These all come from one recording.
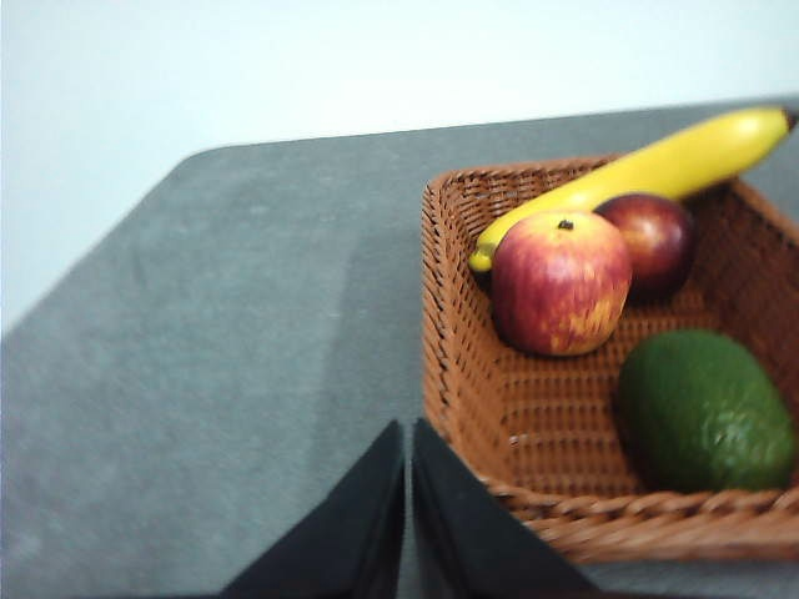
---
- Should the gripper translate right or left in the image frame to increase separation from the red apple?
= left
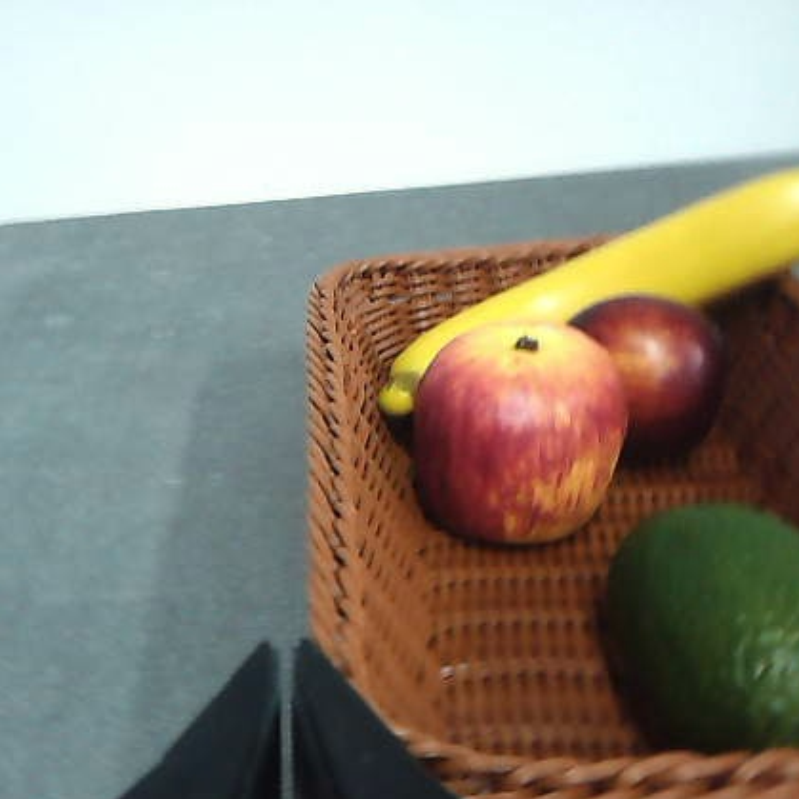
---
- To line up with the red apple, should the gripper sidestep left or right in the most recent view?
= right
